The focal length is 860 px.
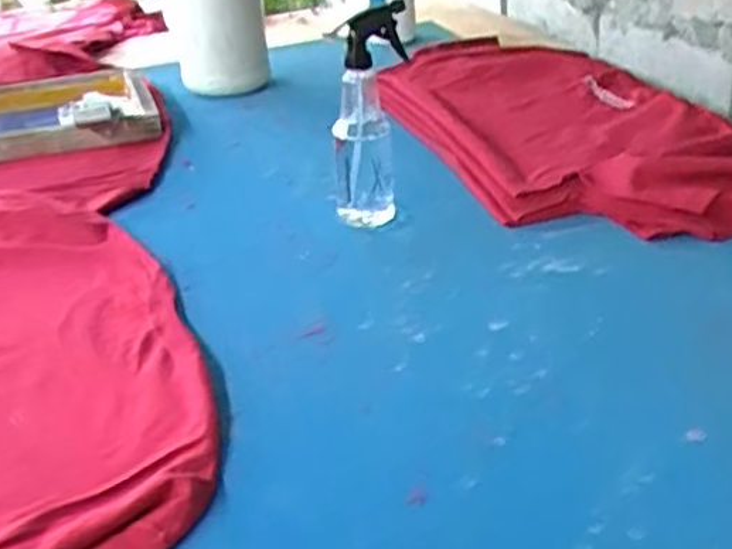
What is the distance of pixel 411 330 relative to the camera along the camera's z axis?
81.1cm

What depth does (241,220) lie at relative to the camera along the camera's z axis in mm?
1072

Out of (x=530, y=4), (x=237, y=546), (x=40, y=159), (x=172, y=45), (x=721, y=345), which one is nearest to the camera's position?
(x=237, y=546)

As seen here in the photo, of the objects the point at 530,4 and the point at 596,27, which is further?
the point at 530,4

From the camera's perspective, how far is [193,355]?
2.527ft

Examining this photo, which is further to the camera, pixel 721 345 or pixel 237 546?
pixel 721 345

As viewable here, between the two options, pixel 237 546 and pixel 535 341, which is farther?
pixel 535 341

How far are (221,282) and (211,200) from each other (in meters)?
0.216

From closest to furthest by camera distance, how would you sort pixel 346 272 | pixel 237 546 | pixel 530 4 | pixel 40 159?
pixel 237 546 < pixel 346 272 < pixel 40 159 < pixel 530 4

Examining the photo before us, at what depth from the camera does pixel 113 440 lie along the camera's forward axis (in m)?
0.689

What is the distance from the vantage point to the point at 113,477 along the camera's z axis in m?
0.655

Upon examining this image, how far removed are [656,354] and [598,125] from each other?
53.7 centimetres

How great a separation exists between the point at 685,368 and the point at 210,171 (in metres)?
0.681

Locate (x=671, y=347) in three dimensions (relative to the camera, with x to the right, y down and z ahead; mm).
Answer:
(272, 65, 767)

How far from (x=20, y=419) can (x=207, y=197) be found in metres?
0.473

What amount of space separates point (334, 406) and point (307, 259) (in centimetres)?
26.5

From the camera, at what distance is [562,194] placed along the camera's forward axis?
1.008 metres

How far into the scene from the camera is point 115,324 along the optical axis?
0.829m

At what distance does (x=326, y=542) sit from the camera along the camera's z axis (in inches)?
23.44

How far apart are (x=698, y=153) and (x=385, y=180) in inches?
14.35

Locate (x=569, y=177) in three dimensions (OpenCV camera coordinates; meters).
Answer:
(0.241, -0.115, 1.021)

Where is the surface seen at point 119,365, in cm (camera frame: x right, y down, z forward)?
(-21.9, 8.1, 76.8)

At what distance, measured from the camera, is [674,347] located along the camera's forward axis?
768 mm
